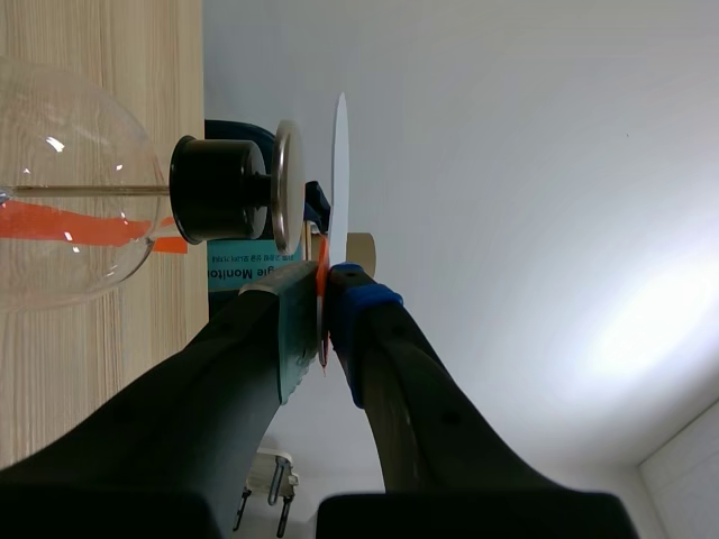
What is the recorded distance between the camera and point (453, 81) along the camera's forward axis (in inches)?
34.68

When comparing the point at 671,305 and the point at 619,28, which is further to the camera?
the point at 671,305

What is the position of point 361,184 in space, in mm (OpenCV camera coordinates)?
(-13, -195, 1040)

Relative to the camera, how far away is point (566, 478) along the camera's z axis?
2.219m

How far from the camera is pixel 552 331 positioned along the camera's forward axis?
1.429 meters

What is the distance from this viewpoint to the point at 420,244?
117.0 centimetres

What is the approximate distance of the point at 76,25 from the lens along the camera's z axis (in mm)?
282

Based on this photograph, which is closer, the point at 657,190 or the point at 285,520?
the point at 657,190

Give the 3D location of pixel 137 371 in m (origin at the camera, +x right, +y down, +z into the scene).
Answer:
(-0.182, 0.083, 0.347)

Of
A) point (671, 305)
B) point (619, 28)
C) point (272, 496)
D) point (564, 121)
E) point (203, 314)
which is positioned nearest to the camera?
point (203, 314)

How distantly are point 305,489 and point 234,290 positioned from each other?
2083 millimetres

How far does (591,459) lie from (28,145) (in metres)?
2.573

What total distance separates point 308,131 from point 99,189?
0.849 meters

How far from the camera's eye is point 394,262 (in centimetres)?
121.8

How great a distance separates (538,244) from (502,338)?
1.374ft

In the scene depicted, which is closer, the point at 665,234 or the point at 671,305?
the point at 665,234

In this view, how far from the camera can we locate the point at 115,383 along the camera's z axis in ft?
1.036

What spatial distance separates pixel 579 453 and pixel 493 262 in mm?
1446

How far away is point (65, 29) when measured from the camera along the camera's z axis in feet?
0.886

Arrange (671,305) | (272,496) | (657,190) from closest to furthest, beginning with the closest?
(657,190)
(671,305)
(272,496)

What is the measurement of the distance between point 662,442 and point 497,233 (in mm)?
1628

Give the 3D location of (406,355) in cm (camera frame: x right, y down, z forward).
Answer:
(0.7, 1.7, 8.2)

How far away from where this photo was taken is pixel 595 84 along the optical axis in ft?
2.899
